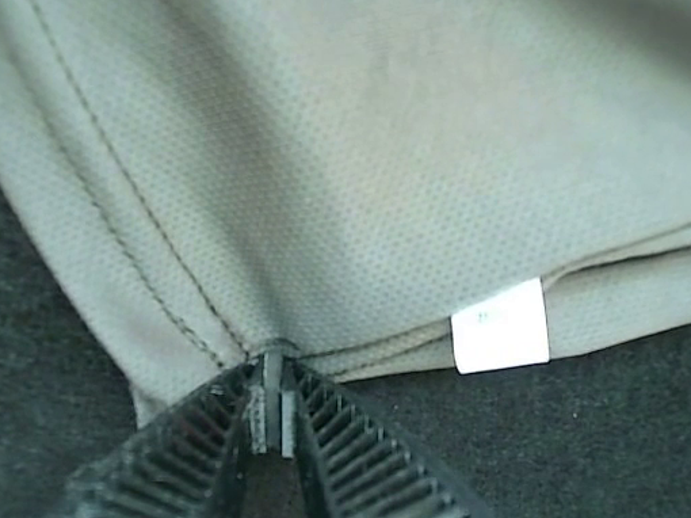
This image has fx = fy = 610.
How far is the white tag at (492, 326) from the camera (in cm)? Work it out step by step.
Actual span: about 2.5 cm
Opposite edges: (452, 333), (545, 319)
Span in the image = sqrt((545 - 452)^2 + (333 - 319)^2) = 94 px
Distance = focal length * actual span / span in the image = 610 * 2.5 / 94 = 16.2 cm
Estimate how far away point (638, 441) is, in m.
0.171
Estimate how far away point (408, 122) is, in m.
0.148
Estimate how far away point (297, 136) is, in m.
0.138
